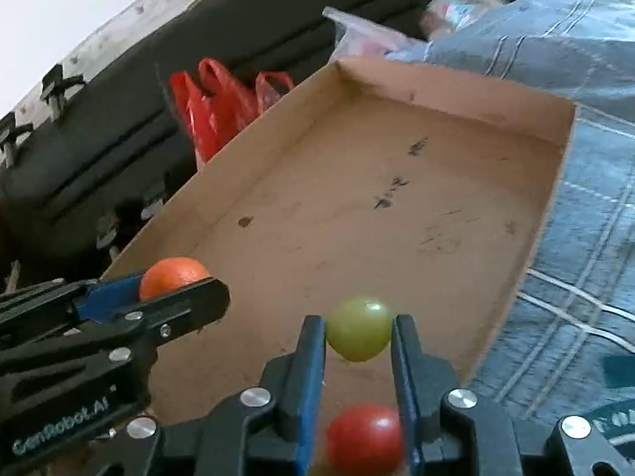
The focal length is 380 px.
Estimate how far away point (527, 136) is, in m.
0.236
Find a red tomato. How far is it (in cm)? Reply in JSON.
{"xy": [364, 441], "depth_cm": 12.4}
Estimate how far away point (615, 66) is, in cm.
24.4
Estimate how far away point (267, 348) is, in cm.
18.9
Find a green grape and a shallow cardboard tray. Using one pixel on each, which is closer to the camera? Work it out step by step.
Green grape: at (358, 328), depth ~ 11.7 cm
Shallow cardboard tray: at (402, 185), depth ~ 23.7 cm
Comparison: 11.7 < 23.7
Closer to the camera: green grape
